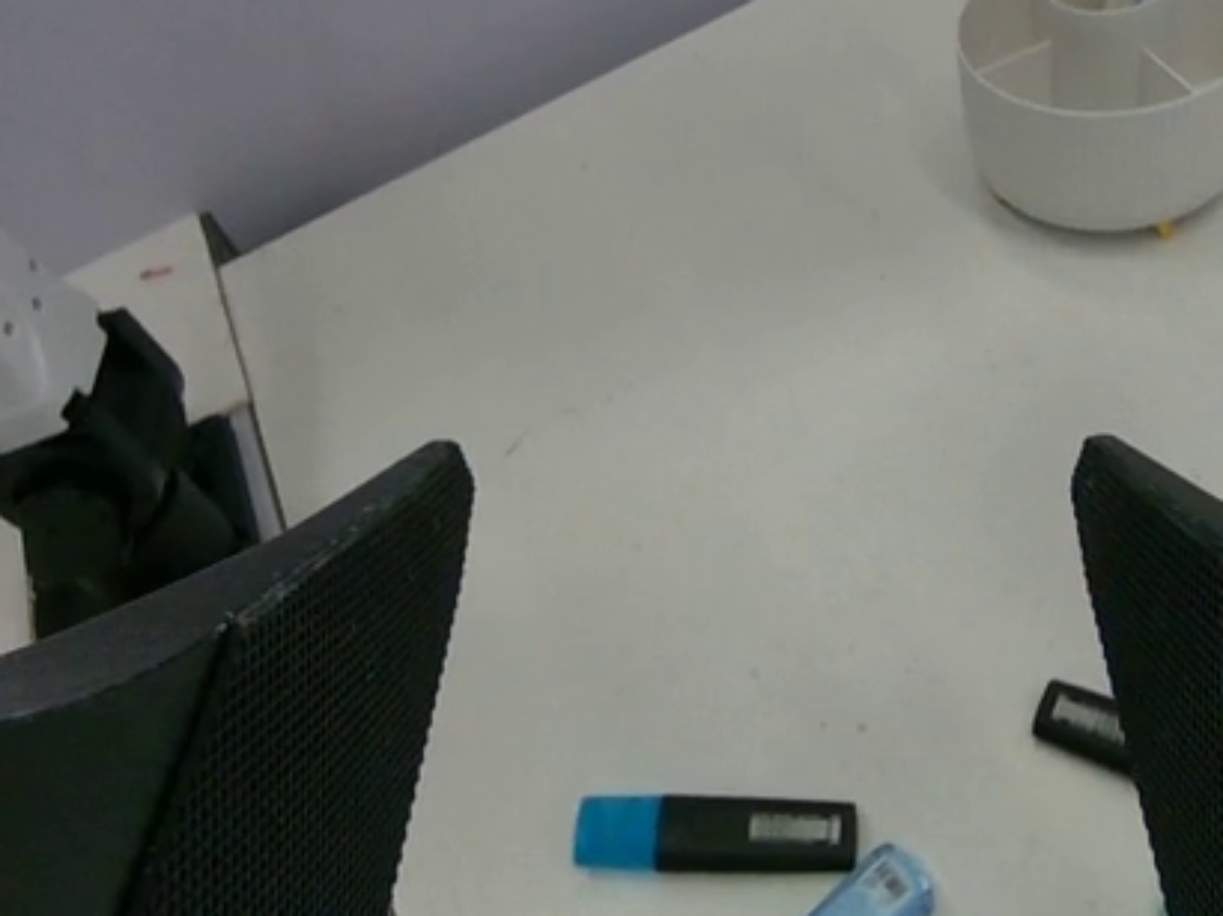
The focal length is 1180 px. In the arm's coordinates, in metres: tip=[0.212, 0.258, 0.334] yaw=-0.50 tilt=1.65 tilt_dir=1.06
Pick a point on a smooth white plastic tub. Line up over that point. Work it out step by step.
Smooth white plastic tub: pixel (1114, 132)
Spot straight below the gripper: below the image
Offset right in the image: about 0.103 m
Offset up in the image: about 0.334 m
Image right, in the arm's axes = (cos(yaw), sin(yaw)) = (cos(-0.50), sin(-0.50)) = (0.878, -0.479)
Image up, in the arm's axes = (-sin(yaw), cos(yaw)) = (0.479, 0.878)
Move = offset right * image right + offset up * image up = 0.103 * (0.878, -0.479) + 0.334 * (0.479, 0.878) = (0.250, 0.244) m
Target = tip + move = (0.212, 0.258) + (0.250, 0.244) = (0.462, 0.502) m
Length of the move = sqrt(0.250^2 + 0.244^2) = 0.349 m
Lined up already (within 0.02 m)? 0.349 >= 0.02, so no
